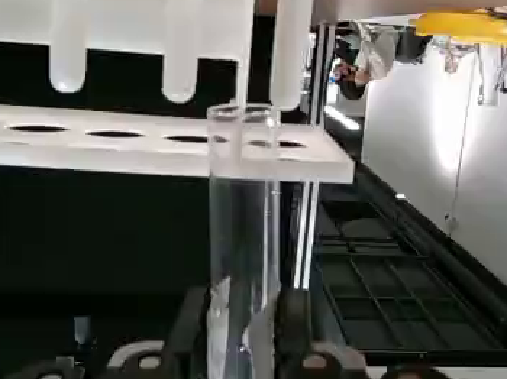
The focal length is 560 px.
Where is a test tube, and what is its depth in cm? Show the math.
Position in the image: (242, 132)
Endpoints: (212, 289), (277, 290)
Size in the image = √((277 - 212)² + (290 - 289)²) = 65 px
Actual size ≈ 1.6 cm
Depth = focal length · actual size / size in the image = 560 · 1.6 / 65 = 13.8 cm
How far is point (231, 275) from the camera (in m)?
0.14
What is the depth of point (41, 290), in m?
1.41
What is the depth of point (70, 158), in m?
0.16
